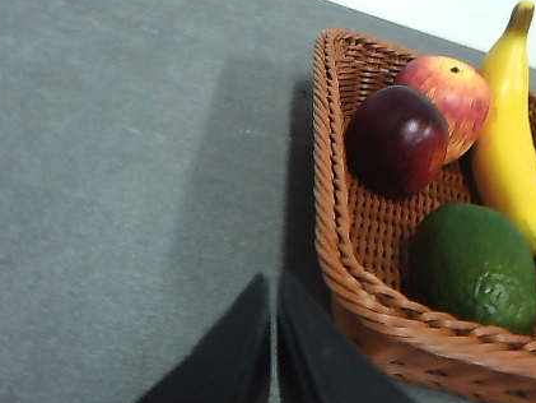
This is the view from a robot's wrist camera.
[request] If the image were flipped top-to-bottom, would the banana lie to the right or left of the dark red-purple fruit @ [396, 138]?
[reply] Right.
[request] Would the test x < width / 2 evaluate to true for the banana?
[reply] No.
